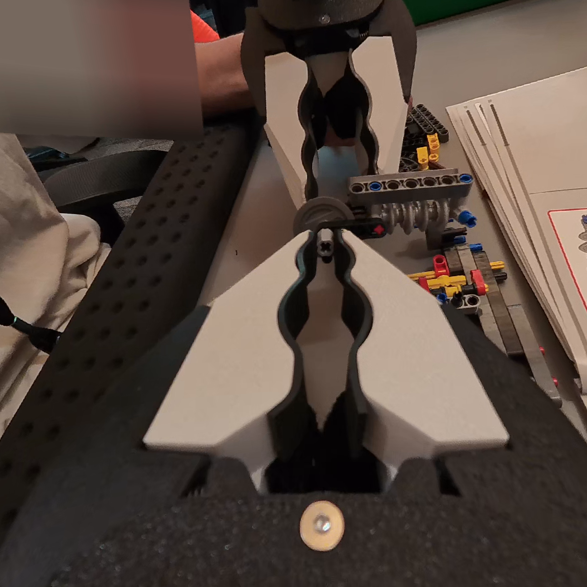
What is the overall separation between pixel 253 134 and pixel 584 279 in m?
0.320

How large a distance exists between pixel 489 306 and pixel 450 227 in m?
0.058

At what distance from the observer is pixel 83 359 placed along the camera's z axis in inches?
10.47

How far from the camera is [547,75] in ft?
0.927

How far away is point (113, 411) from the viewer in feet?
0.244

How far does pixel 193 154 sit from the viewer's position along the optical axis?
0.369 metres

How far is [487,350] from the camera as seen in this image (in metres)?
0.079

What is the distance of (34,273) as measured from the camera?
331 mm

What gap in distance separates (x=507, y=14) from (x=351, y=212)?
1.279 ft

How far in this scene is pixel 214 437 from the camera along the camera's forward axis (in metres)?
0.068

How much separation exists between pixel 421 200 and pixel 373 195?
0.023 meters

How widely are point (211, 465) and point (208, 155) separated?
1.121ft

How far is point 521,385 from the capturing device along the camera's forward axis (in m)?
0.071

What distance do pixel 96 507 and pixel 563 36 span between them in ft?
1.515

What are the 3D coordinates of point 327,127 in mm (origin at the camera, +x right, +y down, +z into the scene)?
(25, -115, 244)

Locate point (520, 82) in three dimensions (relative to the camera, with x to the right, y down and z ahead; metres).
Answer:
(0.200, -0.185, 0.290)

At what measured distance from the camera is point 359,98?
0.197m

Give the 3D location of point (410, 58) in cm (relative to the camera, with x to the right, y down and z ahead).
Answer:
(6.4, -12.7, 18.4)
